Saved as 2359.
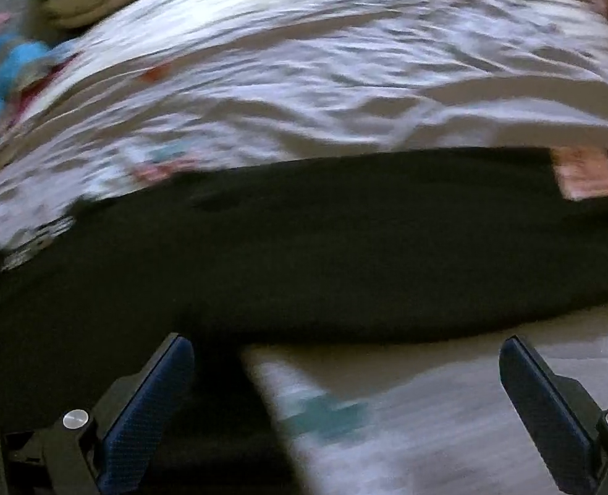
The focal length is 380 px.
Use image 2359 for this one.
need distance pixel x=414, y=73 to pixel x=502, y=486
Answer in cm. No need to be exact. A string stretched from pixel x=414, y=73 to pixel x=502, y=486 would measure 33 centimetres.
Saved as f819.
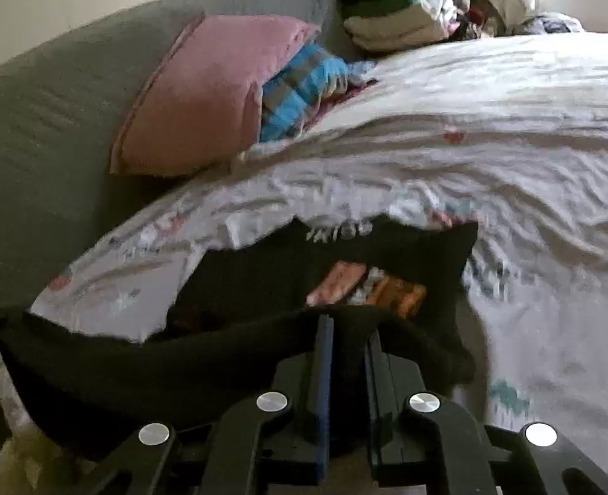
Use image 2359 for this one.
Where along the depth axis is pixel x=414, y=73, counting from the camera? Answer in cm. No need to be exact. The camera sees pixel x=414, y=73 at a depth of 31 centimetres.
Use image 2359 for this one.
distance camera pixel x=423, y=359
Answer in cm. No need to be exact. Along the camera's viewing axis, pixel x=423, y=359 is 16 centimetres out.
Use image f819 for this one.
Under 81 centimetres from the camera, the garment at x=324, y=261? yes
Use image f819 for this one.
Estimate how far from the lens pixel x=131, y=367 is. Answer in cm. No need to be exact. The estimated depth of pixel x=131, y=367 from the camera is 19 centimetres.
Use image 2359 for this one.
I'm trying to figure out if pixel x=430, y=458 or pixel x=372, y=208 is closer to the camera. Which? Between pixel x=430, y=458 and pixel x=372, y=208, the one that comes first in depth is pixel x=430, y=458.
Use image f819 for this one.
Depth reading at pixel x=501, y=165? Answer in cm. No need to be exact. Relative to the camera, pixel x=501, y=165 sits at a depth of 50 centimetres.
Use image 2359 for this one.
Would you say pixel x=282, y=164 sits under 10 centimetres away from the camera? no
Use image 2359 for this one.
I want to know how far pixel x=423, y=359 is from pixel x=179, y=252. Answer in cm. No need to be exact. In the real scene, pixel x=423, y=359 and pixel x=179, y=252 are separated by 17 centimetres, point to point.
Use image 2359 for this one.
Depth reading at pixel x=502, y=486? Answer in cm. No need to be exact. The camera is separated from pixel x=502, y=486 by 11 centimetres.
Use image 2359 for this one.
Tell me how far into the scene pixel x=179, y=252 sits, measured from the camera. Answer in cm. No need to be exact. From where the picture was taken, pixel x=179, y=252 is about 24 centimetres away.
